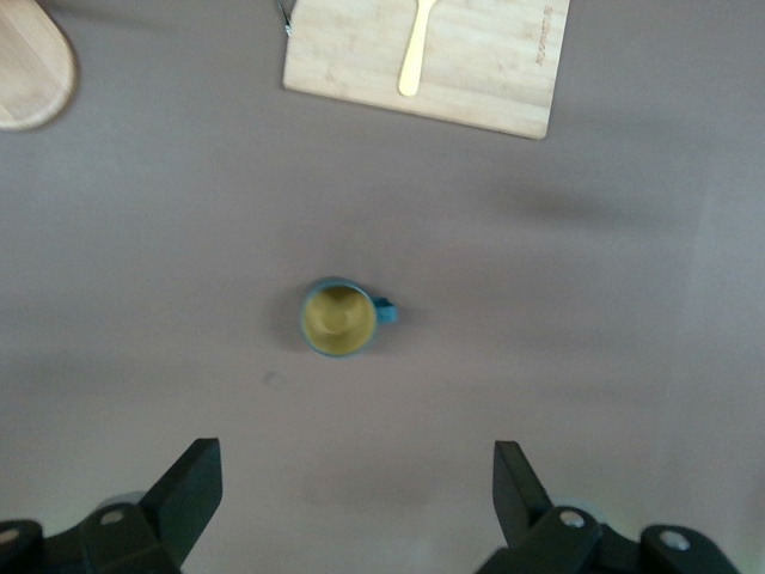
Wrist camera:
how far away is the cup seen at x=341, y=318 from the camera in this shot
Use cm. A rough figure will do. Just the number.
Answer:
58
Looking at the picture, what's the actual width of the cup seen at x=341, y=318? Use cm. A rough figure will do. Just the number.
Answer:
9
